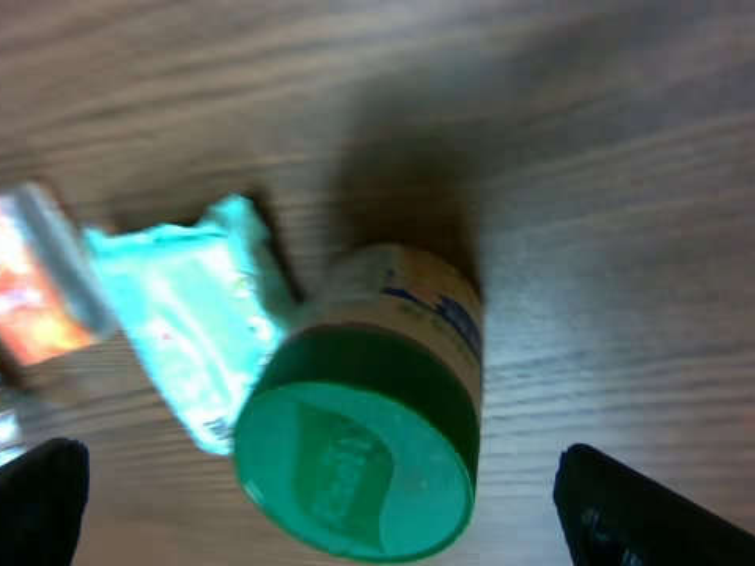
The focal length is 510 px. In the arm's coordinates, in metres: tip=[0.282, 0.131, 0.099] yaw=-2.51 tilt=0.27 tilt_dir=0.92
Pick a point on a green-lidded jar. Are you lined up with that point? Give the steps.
Green-lidded jar: at (357, 425)
Going straight down, the gripper lands at: (361, 357)
Gap right in the picture ~ 0.002 m
Gap up in the picture ~ -0.013 m
Picture right, in the arm's axes = (cos(yaw), sin(yaw)) = (cos(-2.51), sin(-2.51)) = (-0.807, -0.590)
Picture up, in the arm's axes = (-sin(yaw), cos(yaw)) = (0.590, -0.807)
Move = gap right * picture right + gap up * picture up = 0.002 * (-0.807, -0.590) + (-0.013) * (0.590, -0.807) = (-0.009, 0.009) m
Goal = tip + move = (0.282, 0.131) + (-0.009, 0.009) = (0.273, 0.140) m
Length of the move = sqrt((-0.009)**2 + 0.009**2) = 0.013 m
Lined up (within 0.02 m)? 0.013 < 0.02, so yes
